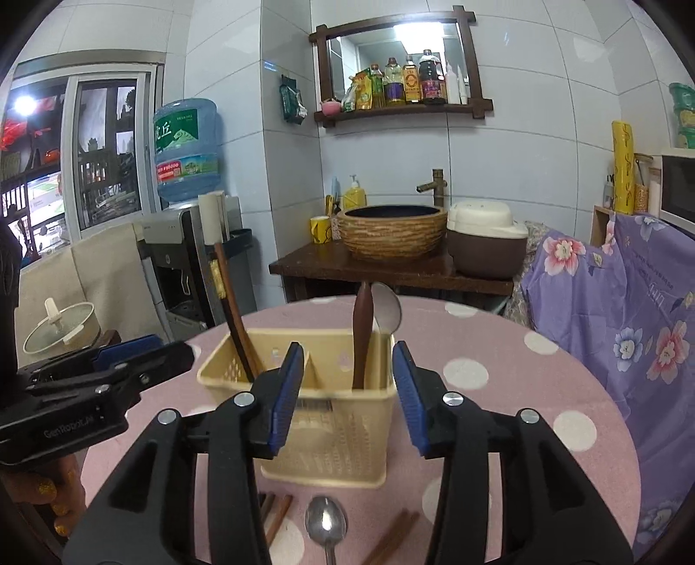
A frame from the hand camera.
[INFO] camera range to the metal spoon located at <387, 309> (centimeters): 19
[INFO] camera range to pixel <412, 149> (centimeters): 100
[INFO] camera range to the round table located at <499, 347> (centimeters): 39
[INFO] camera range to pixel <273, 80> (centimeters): 77
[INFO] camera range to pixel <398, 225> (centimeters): 73
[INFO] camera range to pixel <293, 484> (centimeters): 21
